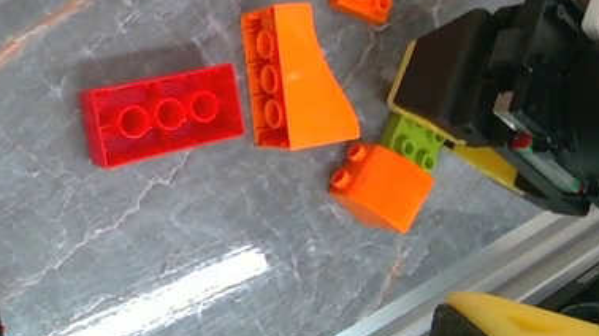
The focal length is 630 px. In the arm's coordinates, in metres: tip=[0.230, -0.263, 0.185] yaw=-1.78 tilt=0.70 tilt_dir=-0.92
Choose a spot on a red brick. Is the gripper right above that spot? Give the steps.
Red brick: at (165, 115)
Going straight down, the gripper lands at: (11, 204)
Error right in the picture: about 0.059 m
Error up in the picture: about 0.035 m
Picture right, in the arm's axes = (cos(yaw), sin(yaw)) = (cos(-1.78), sin(-1.78)) = (-0.208, -0.978)
Picture up, in the arm's axes = (-sin(yaw), cos(yaw)) = (0.978, -0.208)
Move = error right * picture right + error up * picture up = 0.059 * (-0.208, -0.978) + 0.035 * (0.978, -0.208) = (0.022, -0.065) m
New position = tip + move = (0.230, -0.263) + (0.022, -0.065) = (0.252, -0.328) m
Distance to move = sqrt(0.022^2 + (-0.065)^2) = 0.069 m
Lined up (within 0.02 m)? 0.069 >= 0.02, so no
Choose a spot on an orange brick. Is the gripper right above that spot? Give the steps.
Orange brick: at (382, 187)
Going straight down, the gripper lands at: (11, 204)
Error right in the picture: about 0.168 m
Error up in the picture: about -0.001 m
Picture right, in the arm's axes = (cos(yaw), sin(yaw)) = (cos(-1.78), sin(-1.78)) = (-0.208, -0.978)
Picture up, in the arm's axes = (-sin(yaw), cos(yaw)) = (0.978, -0.208)
Move = error right * picture right + error up * picture up = 0.168 * (-0.208, -0.978) + (-0.001) * (0.978, -0.208) = (-0.036, -0.164) m
New position = tip + move = (0.230, -0.263) + (-0.036, -0.164) = (0.194, -0.427) m
Distance to move = sqrt((-0.036)^2 + (-0.164)^2) = 0.168 m
Lined up (within 0.02 m)? 0.168 >= 0.02, so no
